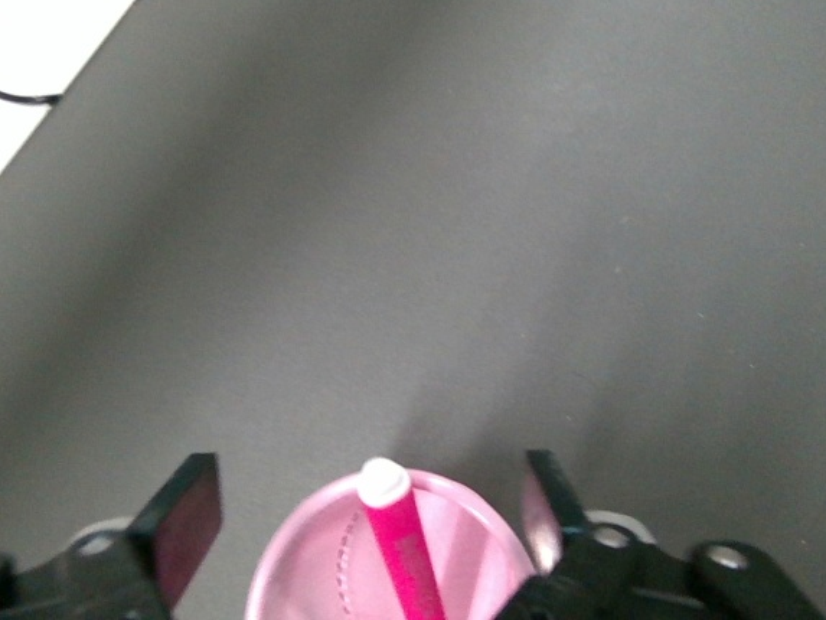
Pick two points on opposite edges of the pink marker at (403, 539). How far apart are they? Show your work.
Real size: about 1.3 cm
Edges: (380, 546), (423, 535)
Apparent size = sqrt((423 - 380)^2 + (546 - 535)^2) = 44 px
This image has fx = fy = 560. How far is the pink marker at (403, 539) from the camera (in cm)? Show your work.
Depth = focal length * real size / apparent size = 560 * 1.3 / 44 = 16.5 cm
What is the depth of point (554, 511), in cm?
12.0
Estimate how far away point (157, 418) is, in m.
0.28
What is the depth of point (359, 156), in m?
0.32
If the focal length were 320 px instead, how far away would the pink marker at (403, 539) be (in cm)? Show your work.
Depth = focal length * real size / apparent size = 320 * 1.3 / 44 = 9.5 cm
